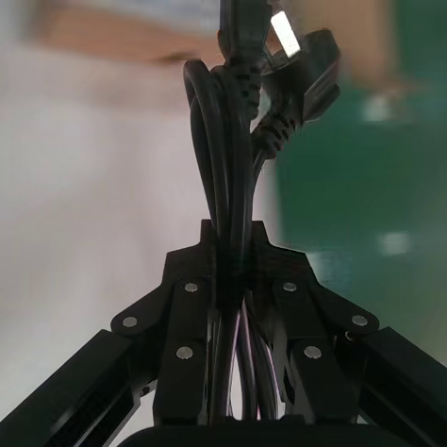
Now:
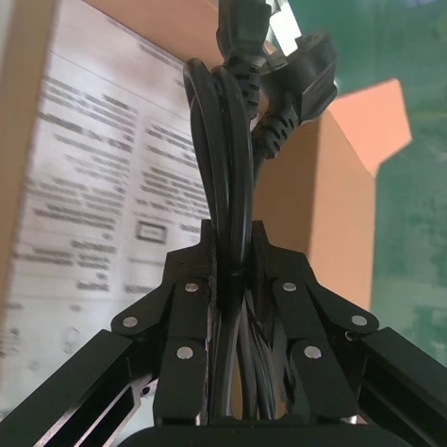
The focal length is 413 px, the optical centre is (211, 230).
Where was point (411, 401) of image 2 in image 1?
on the gripper
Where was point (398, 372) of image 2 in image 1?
on the gripper
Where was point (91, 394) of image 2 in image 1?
on the gripper
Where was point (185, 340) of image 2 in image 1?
on the gripper
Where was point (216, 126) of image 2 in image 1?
moved
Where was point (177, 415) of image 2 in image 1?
on the gripper
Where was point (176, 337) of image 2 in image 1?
on the gripper
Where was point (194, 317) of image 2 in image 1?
on the gripper
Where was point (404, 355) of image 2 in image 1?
on the gripper
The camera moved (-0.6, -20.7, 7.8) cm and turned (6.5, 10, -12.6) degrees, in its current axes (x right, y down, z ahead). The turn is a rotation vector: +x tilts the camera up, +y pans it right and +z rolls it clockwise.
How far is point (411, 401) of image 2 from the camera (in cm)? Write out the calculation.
In image 1: it moves with the camera, so can't triangulate
Depth ~ 8.0 cm
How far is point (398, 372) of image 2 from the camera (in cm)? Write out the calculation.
In image 1: it moves with the camera, so can't triangulate
Depth ~ 8.2 cm
